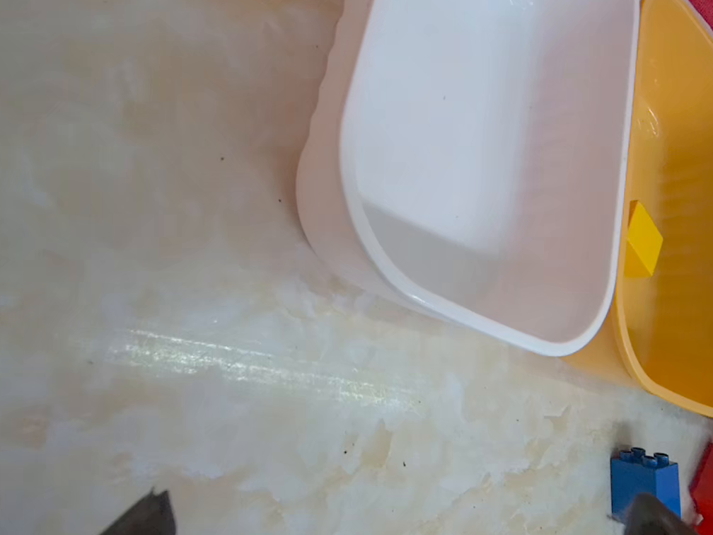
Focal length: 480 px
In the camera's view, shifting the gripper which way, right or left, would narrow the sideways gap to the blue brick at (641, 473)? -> right
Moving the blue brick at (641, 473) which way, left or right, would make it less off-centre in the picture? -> left
